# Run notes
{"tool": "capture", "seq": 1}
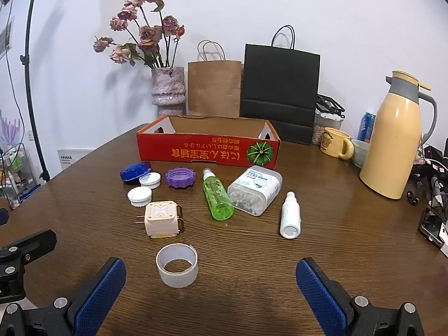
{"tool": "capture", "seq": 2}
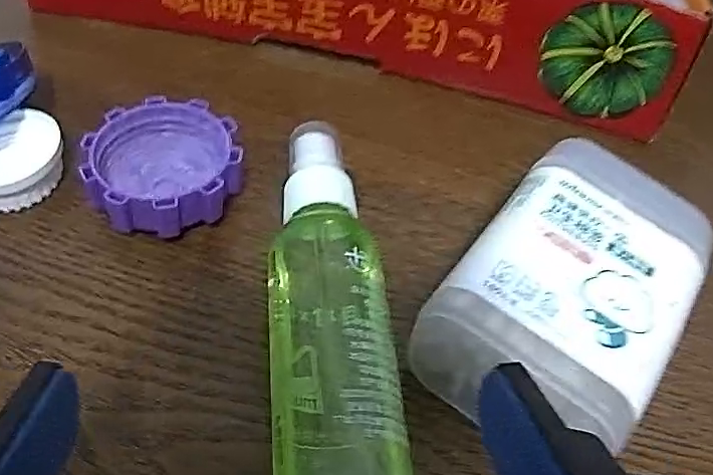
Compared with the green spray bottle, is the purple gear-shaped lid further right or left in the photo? left
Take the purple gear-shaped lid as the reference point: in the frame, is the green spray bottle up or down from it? down
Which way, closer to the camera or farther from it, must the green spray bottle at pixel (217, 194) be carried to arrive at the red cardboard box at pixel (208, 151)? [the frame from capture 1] farther
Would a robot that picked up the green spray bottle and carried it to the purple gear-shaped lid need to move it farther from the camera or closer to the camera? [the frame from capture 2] farther
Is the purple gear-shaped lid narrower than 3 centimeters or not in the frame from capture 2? no
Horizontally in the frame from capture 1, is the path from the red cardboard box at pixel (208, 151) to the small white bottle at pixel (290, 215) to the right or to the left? right
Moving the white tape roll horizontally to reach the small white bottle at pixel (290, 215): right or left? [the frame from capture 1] right
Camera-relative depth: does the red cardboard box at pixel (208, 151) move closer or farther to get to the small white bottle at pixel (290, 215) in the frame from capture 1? closer
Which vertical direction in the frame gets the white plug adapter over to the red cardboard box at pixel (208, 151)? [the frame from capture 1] up
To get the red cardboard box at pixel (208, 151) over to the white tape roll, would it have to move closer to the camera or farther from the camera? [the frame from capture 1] closer
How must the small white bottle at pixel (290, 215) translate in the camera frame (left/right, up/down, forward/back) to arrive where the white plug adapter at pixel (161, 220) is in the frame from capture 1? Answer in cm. 17.2 centimeters to the left, then 0.4 centimeters down, then 2.1 centimeters back
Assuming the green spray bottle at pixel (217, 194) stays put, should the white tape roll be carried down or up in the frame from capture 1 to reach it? up
